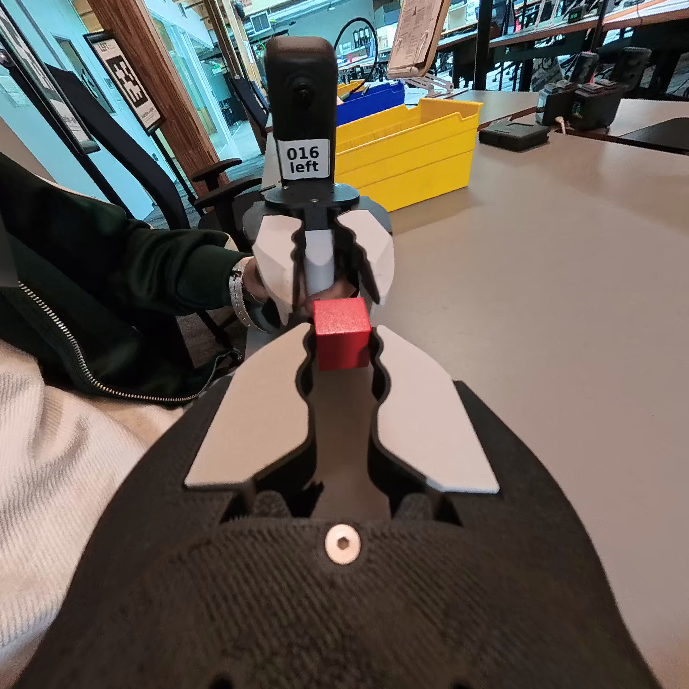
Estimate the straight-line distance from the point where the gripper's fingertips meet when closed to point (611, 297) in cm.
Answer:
24.2

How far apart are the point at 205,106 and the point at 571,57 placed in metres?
5.217

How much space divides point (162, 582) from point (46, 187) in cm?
41.6

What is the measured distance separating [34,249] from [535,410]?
0.464 metres

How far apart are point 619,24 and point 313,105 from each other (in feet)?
7.485

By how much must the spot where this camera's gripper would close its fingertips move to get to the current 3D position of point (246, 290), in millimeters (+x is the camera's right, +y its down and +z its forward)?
(-102, -49, 157)

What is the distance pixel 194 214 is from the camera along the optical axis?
11.052 feet

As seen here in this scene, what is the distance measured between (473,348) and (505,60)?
321.1 cm

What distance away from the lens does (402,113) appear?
0.539m

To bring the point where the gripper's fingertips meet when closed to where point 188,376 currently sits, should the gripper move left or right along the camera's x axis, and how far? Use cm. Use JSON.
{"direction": "left", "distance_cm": 20.0}

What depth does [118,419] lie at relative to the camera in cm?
25.0

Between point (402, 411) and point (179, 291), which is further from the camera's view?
point (179, 291)

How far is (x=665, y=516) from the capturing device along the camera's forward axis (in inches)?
5.46

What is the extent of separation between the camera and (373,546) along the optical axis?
0.050 m

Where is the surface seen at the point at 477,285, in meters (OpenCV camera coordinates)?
(0.133, -0.059, 0.289)

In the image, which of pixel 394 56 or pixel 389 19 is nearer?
pixel 394 56

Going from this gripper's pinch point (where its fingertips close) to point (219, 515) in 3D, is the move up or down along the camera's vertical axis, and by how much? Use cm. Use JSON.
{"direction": "down", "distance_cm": 4.1}

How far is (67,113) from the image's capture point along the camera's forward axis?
24.40 inches

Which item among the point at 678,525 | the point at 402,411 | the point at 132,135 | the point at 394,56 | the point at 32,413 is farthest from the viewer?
the point at 132,135

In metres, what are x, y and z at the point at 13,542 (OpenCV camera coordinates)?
(-0.192, 0.115, 0.168)

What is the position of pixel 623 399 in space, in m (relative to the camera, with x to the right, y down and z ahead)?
(0.174, 0.035, 0.180)

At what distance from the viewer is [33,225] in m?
0.283

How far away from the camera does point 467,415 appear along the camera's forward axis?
82 mm

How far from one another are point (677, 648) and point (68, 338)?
15.98 inches

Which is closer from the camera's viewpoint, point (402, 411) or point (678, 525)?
point (402, 411)

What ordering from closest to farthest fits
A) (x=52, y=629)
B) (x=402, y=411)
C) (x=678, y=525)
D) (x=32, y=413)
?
(x=52, y=629), (x=402, y=411), (x=678, y=525), (x=32, y=413)

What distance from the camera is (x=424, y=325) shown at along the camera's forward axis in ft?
0.883
